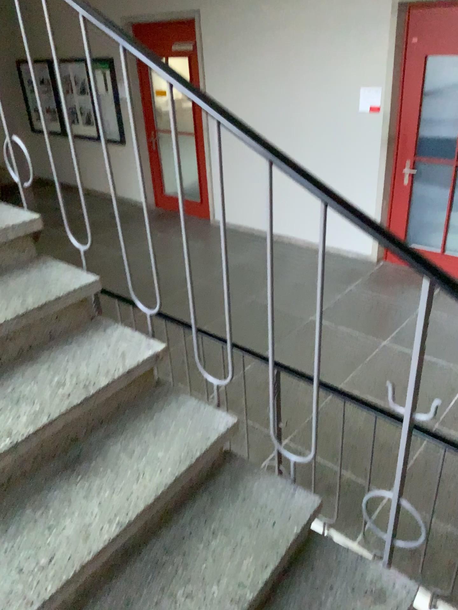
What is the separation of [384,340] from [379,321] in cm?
33

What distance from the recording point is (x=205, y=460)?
58.8 inches

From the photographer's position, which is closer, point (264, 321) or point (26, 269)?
point (264, 321)

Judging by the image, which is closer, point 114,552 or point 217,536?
point 114,552

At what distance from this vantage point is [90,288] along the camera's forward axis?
1741 mm

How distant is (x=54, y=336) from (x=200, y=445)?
626mm

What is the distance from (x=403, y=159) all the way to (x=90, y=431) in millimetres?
4195

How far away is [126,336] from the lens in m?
1.73

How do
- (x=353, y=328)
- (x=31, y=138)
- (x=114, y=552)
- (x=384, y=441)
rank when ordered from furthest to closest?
(x=353, y=328), (x=384, y=441), (x=31, y=138), (x=114, y=552)

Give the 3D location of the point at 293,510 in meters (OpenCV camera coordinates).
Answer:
(0.18, 0.60, 1.43)

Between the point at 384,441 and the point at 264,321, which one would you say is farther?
the point at 384,441

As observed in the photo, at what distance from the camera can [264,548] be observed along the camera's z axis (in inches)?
52.8

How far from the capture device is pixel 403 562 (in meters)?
2.42

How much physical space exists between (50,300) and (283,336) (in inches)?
112

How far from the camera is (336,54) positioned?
478cm

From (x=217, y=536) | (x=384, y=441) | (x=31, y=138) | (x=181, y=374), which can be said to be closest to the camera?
(x=217, y=536)

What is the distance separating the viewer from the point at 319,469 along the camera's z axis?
288 cm

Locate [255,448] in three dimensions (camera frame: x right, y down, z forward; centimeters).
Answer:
(16, 85, 290)

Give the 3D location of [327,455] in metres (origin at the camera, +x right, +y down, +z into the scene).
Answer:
(0.59, 0.94, 3.04)

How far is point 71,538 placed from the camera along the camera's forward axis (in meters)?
1.21

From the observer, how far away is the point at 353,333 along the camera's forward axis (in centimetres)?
428

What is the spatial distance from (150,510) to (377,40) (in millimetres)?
4553

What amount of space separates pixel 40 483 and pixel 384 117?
14.6 feet
